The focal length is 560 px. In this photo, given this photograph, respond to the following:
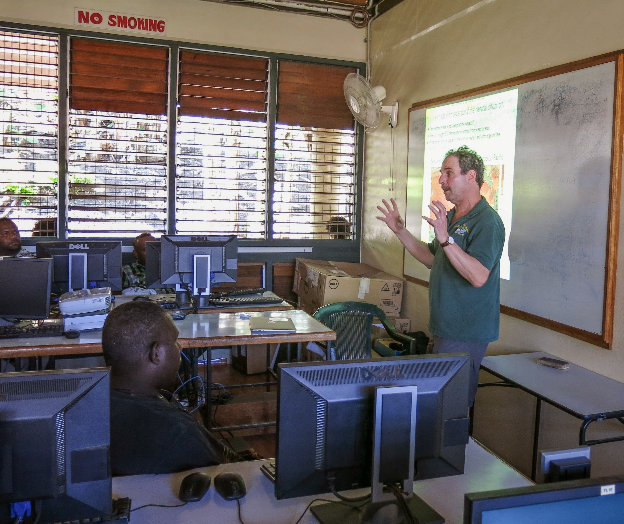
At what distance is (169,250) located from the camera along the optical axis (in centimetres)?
356

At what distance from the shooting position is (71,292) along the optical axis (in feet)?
10.1

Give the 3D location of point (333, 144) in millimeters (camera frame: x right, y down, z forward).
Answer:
(209, -1136, 5426)

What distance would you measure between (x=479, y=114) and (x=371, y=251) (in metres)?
2.00

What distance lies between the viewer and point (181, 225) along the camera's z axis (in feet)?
16.5

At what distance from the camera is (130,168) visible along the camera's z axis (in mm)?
4855

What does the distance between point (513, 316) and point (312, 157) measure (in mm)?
2740

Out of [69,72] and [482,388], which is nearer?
[482,388]

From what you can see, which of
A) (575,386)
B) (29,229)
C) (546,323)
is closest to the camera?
(575,386)

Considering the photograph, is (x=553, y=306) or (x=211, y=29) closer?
(x=553, y=306)

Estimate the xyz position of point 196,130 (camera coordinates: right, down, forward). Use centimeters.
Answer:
(-103, -117, 500)

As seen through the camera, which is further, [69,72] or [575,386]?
[69,72]

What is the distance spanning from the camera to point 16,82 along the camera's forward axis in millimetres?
4512

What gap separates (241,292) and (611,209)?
96.0 inches

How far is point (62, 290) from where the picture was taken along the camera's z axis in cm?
360

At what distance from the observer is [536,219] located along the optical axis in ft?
9.98

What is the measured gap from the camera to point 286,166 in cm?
528

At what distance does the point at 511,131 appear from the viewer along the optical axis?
3.24 meters

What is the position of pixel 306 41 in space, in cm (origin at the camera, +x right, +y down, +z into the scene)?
(-5, -203, 518)

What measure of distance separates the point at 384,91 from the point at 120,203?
2.44m

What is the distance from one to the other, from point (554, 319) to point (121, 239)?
11.5 ft

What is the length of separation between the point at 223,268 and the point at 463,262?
1783 millimetres

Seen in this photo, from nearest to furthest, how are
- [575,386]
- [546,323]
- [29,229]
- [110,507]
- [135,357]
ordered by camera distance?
[110,507], [135,357], [575,386], [546,323], [29,229]
